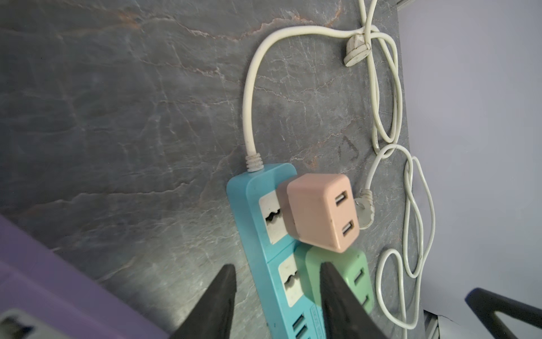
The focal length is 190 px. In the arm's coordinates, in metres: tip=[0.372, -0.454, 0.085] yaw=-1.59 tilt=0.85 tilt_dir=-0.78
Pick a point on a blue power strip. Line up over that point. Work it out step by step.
Blue power strip: at (296, 321)
Spot straight below the gripper: (219, 246)
Error right in the image ≈ 0.053 m
Error up in the image ≈ -0.058 m
Image right, in the arm's axes = (cos(yaw), sin(yaw)) = (cos(-1.59), sin(-1.59)) = (-0.019, -1.000)
Image up, in the arm's axes = (-sin(yaw), cos(yaw)) = (1.000, -0.019)
Move = error right × image right + error up × image up = 0.053 × (-0.019, -1.000) + (-0.058) × (1.000, -0.019) = (-0.059, -0.052) m
New position = tip + move = (0.372, -0.454) + (-0.059, -0.052) = (0.313, -0.506) m
Distance to move = √((-0.059)² + (-0.052)²) = 0.079 m
Lined up before moving (within 0.02 m)? 0.079 ≥ 0.02, so no
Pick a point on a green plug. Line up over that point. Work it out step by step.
Green plug: at (349, 262)
Spot straight below the gripper: (219, 246)
Error right in the image ≈ 0.051 m
Error up in the image ≈ -0.002 m
Image right, in the arm's axes = (cos(yaw), sin(yaw)) = (cos(-1.59), sin(-1.59)) = (-0.019, -1.000)
Image up, in the arm's axes = (-sin(yaw), cos(yaw)) = (1.000, -0.019)
Move = error right × image right + error up × image up = 0.051 × (-0.019, -1.000) + (-0.002) × (1.000, -0.019) = (-0.003, -0.051) m
New position = tip + move = (0.372, -0.454) + (-0.003, -0.051) = (0.369, -0.505) m
Distance to move = √((-0.003)² + (-0.051)²) = 0.051 m
Lined up before moving (within 0.02 m)? 0.051 ≥ 0.02, so no
